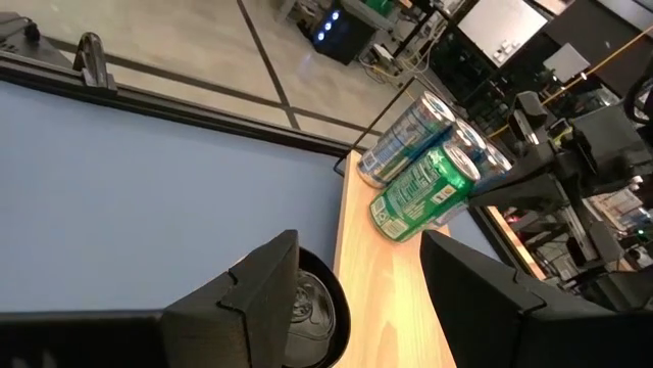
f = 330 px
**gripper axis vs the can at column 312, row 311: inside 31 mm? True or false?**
false

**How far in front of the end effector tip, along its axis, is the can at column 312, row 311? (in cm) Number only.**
1.2

